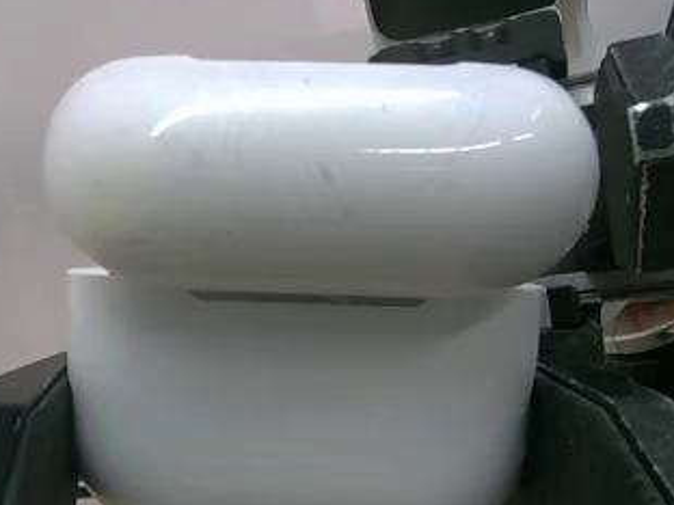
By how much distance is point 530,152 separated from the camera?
7.5 centimetres

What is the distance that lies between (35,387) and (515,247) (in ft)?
0.158

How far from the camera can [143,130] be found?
2.79 inches

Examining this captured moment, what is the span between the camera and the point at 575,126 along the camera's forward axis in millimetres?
78

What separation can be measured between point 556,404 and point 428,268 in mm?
24

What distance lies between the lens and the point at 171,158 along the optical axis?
0.071 m

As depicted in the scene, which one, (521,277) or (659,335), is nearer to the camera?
(521,277)

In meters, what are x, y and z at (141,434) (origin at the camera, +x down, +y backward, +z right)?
(0.019, -0.085, -0.020)

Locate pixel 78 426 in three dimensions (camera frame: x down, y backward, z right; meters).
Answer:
(0.019, -0.088, -0.028)

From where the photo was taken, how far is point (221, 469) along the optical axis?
8.6cm

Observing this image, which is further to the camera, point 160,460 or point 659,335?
point 659,335

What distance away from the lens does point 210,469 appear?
0.085 m

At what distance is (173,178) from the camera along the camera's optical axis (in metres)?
0.071

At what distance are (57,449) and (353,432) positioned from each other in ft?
0.099

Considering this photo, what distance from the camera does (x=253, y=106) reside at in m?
0.073

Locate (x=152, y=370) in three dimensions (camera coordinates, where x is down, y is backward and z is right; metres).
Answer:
(0.012, -0.084, -0.019)

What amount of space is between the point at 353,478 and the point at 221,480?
0.044ft

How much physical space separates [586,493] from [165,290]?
0.044 meters

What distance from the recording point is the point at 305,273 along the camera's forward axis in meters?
0.076

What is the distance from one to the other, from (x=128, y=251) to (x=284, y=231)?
0.014m
